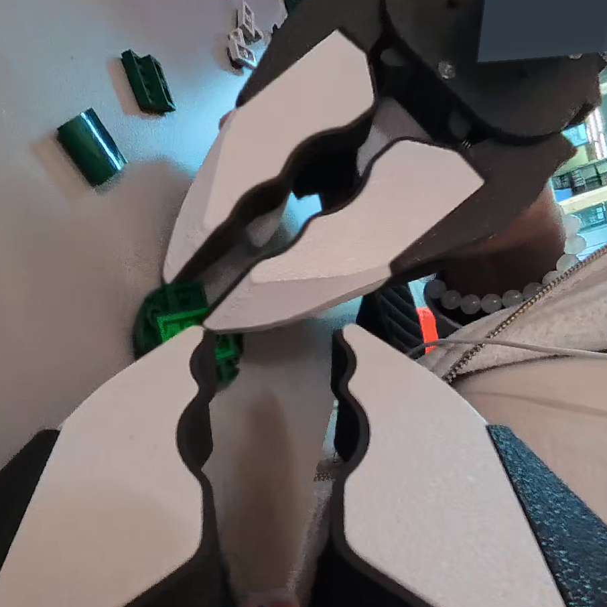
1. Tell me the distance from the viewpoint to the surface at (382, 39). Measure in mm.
Around 183 millimetres.
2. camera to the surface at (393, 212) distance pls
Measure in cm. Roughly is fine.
About 16 centimetres.
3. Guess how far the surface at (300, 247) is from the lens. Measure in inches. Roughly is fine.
6 inches.
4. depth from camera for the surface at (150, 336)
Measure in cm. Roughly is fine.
That's 14 centimetres.
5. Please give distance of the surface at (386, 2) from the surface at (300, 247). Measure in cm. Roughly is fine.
They're about 8 centimetres apart.
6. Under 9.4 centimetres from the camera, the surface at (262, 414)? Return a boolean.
false
